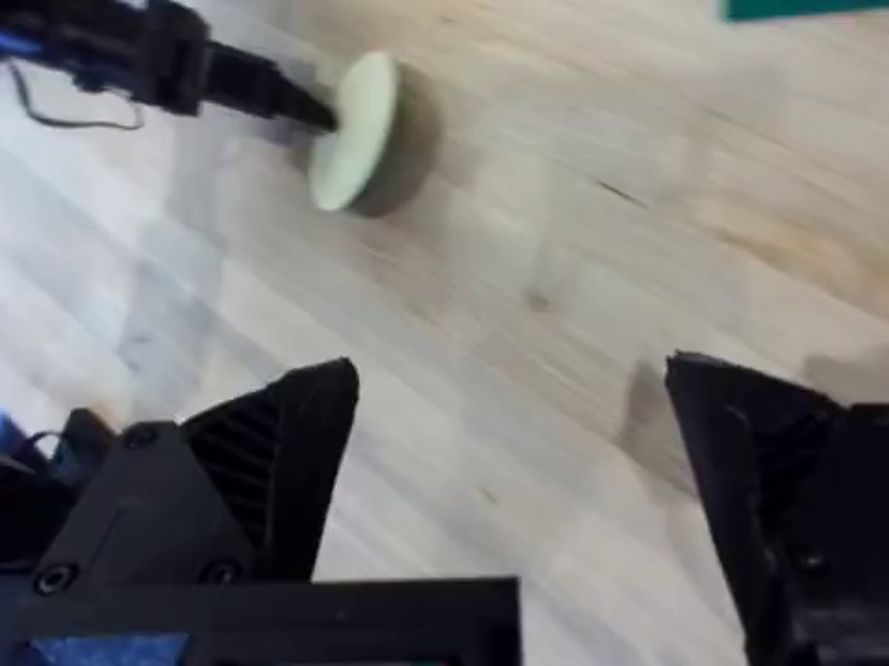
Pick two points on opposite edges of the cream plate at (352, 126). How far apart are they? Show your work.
Real size ≈ 11.7 cm
Edge pixels: (322, 210), (390, 54)
Size in the image = √((390 - 322)² + (210 - 54)²) = 170 px
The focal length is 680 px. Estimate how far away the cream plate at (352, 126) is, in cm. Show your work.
Depth = focal length × real size / size in the image = 680 × 11.7 / 170 = 46.8 cm
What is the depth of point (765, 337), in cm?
37.7
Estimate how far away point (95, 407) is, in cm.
61.2
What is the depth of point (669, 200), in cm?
40.4
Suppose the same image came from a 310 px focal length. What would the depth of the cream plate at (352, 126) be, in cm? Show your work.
Depth = focal length × real size / size in the image = 310 × 11.7 / 170 = 21.3 cm
